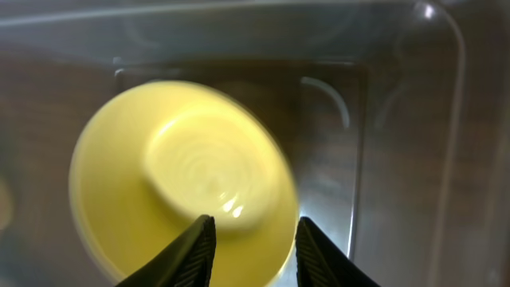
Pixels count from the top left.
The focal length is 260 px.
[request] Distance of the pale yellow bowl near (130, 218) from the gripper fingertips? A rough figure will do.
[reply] ~0.08 m.
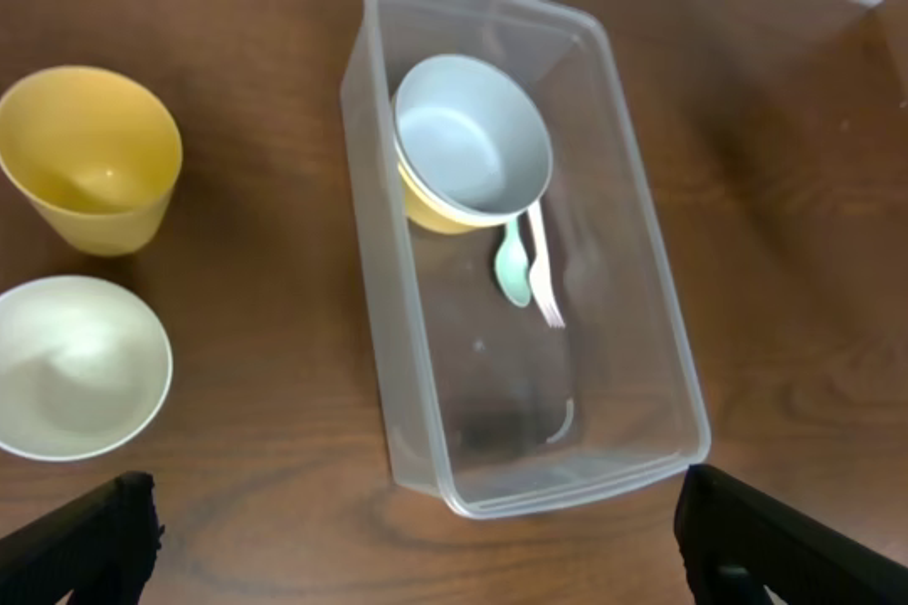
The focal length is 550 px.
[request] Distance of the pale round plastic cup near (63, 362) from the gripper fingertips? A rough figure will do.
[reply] ~0.26 m.
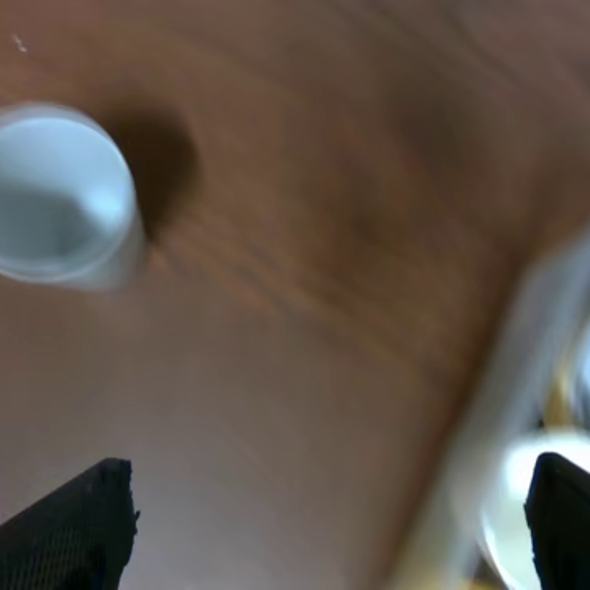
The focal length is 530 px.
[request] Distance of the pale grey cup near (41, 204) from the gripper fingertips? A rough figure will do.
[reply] ~0.26 m.
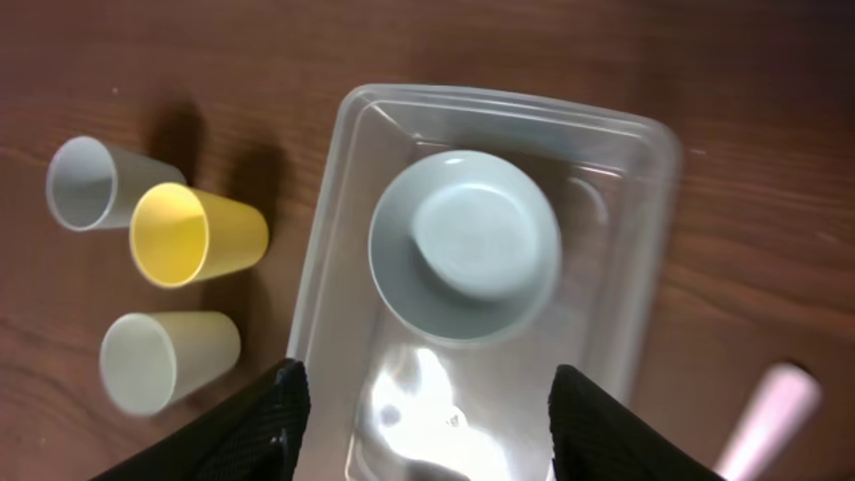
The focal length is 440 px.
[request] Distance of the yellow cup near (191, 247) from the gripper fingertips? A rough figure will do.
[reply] ~0.32 m.
